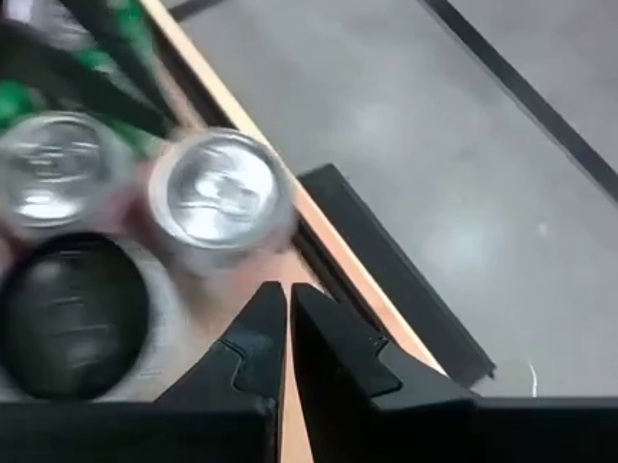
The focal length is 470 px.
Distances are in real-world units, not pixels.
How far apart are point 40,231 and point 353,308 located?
0.313 meters

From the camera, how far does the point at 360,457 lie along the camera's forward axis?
0.063 m

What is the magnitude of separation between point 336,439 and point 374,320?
0.377 m

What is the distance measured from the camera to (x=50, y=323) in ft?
0.445

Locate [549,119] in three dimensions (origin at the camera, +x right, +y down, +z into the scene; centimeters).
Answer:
(76.9, -36.1, 159.1)

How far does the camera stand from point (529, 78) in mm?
1640

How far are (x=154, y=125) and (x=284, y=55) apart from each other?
1.533 m

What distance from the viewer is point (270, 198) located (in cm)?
19.1

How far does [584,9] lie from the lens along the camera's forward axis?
1764 millimetres

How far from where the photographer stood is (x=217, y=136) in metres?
0.196

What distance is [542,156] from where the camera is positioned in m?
1.540

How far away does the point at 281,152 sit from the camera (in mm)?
1463

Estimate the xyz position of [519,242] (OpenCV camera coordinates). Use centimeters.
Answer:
(60.7, 3.3, 143.4)

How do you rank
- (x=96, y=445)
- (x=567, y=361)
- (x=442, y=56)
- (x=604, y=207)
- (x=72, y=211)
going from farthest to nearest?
(x=442, y=56) → (x=604, y=207) → (x=567, y=361) → (x=72, y=211) → (x=96, y=445)

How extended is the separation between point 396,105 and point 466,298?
0.652 metres

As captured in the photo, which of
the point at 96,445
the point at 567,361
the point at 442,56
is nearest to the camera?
the point at 96,445

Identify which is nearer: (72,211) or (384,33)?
(72,211)

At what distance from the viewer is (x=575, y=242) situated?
1.447 m

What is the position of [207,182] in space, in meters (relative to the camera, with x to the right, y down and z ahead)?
(-0.042, -0.020, 0.189)

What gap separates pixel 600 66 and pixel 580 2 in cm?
28.5

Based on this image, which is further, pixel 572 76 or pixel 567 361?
pixel 572 76

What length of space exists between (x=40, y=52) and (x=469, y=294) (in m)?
1.358

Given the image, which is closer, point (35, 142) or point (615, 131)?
point (35, 142)
